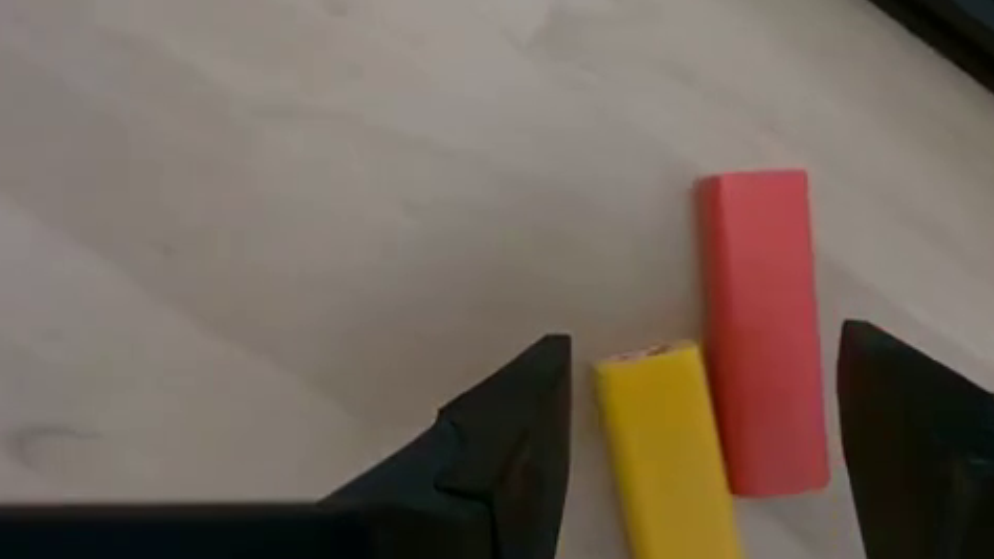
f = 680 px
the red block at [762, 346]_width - 1.0 inches
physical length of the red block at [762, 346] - 2.9 inches
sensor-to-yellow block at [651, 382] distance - 5.8 inches
